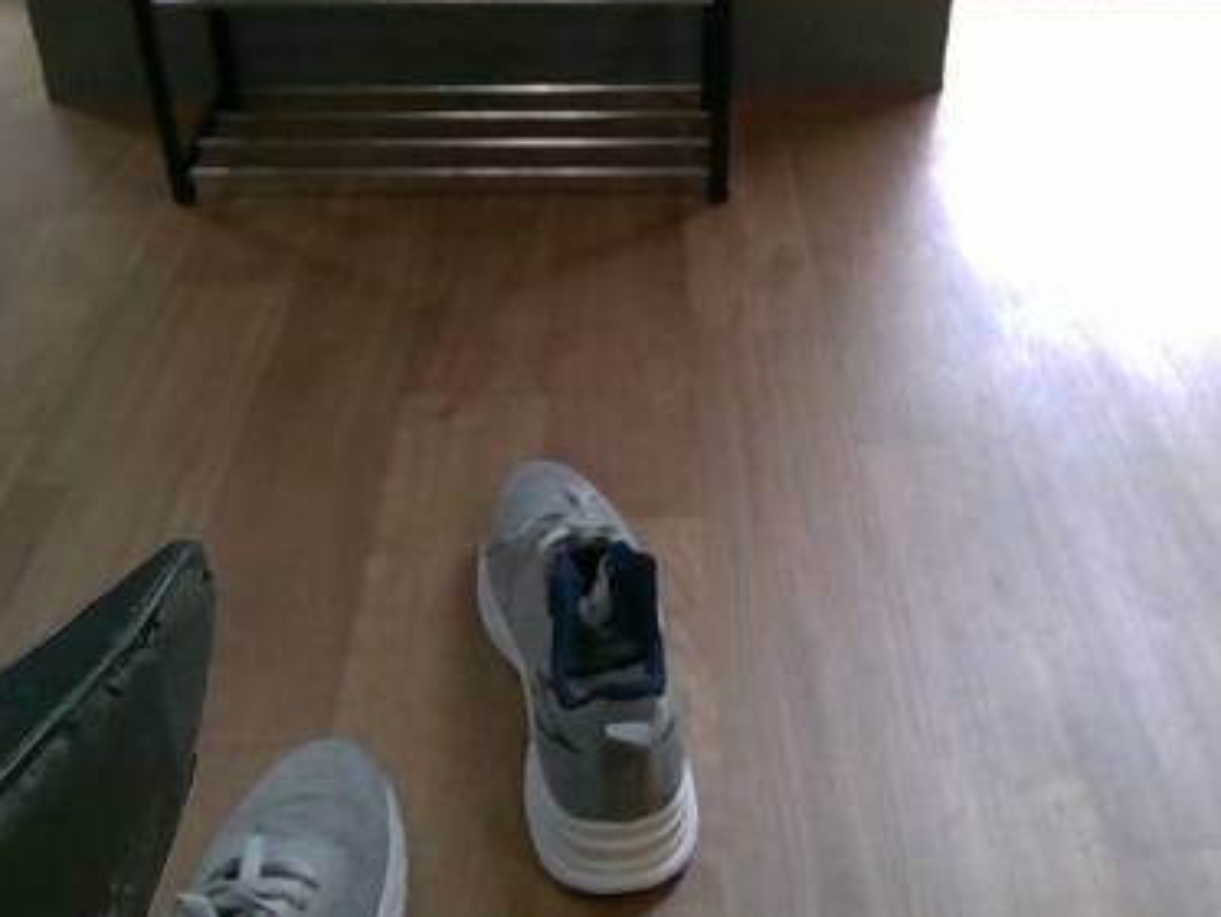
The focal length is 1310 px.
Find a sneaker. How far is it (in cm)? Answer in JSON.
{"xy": [571, 617], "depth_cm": 57.7}
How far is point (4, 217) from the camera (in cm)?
112.0
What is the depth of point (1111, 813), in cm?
64.8
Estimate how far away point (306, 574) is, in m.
0.775
